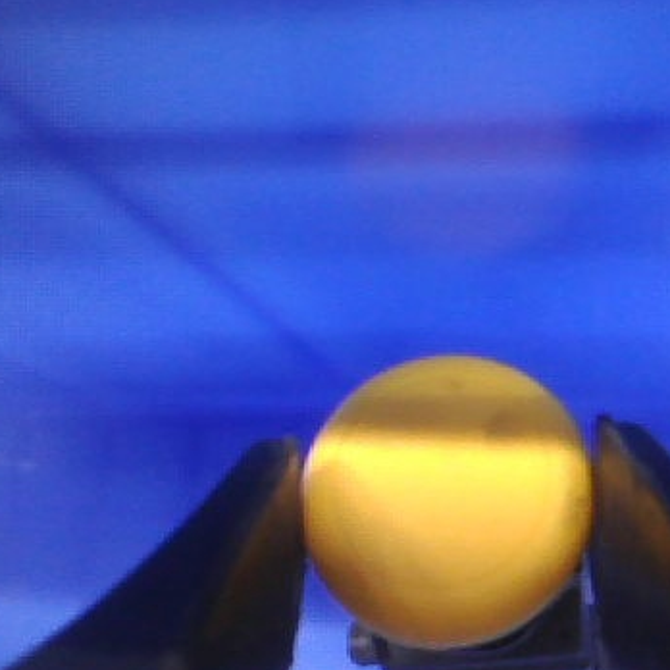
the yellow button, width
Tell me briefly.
The yellow button: about 3.2 cm.
